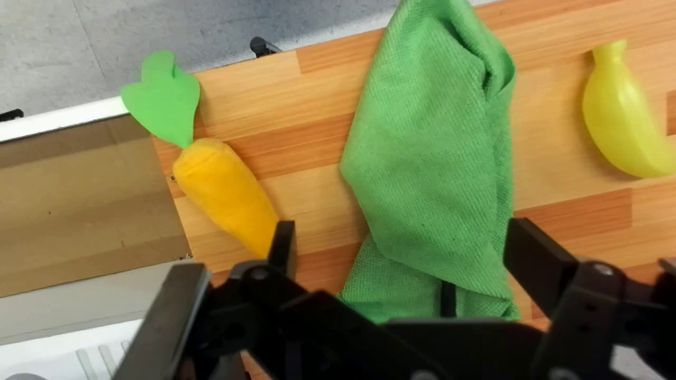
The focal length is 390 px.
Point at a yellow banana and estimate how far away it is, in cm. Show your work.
Pixel: (622, 115)
Endpoints: (593, 58), (650, 178)
Span in pixels = sqrt((650 - 593)**2 + (178 - 58)**2) = 133 px
True span ~ 8.4 cm
Depth = focal length * true span / span in pixels = 390 * 8.4 / 133 = 24.6 cm
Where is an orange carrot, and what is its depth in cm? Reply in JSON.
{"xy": [227, 190], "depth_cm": 24.4}
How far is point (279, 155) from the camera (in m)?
0.274
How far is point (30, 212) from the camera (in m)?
0.394
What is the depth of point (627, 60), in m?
0.246
